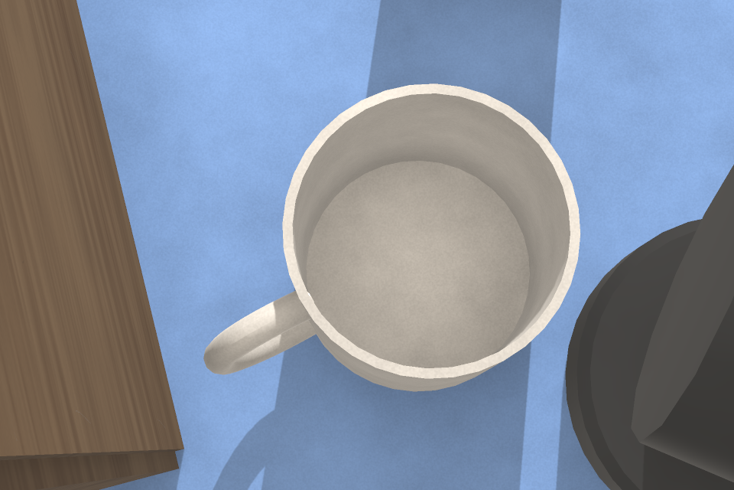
what depth is the mug at x=418, y=242 at
Measure in metres. Answer in JSON. Answer: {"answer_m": 0.507}
So how far away from us is point x=632, y=481 in this picture, in metres? Answer in JSON. Answer: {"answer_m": 0.464}
The mug at x=418, y=242 to point x=604, y=347, how far, in metres? Answer in JSON. Answer: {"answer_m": 0.081}
Let me know whether point x=28, y=325 is farther from the camera than 0.2 m. Answer in JSON. Answer: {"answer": true}
I want to know how far point x=328, y=275 is from point x=632, y=481. Measure in metres. Answer in JSON. Answer: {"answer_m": 0.131}
How far away does point x=604, y=347 sit from the point where this was shot, in metres? Answer in JSON. Answer: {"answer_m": 0.471}
What distance separates point x=328, y=275 from the camera, in metres? Answer in JSON. Answer: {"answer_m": 0.505}
